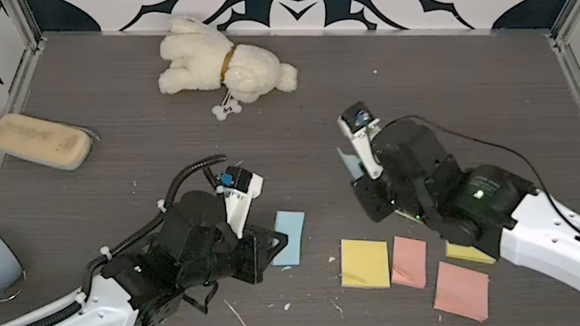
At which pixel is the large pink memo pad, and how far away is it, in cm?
(458, 290), 86.6 cm
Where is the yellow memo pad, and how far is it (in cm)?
(362, 264), 90.3 cm
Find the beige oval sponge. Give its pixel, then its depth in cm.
(31, 138), 99.7 cm
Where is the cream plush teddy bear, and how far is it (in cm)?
(194, 52), 105.4 cm
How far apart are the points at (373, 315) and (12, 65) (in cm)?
90.3
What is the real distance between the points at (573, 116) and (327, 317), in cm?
64.4
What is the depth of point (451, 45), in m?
1.235
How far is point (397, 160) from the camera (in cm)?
59.7
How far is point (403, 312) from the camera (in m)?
0.857
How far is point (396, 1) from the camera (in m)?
1.219
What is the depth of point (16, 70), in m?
1.222
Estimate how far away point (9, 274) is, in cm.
82.5
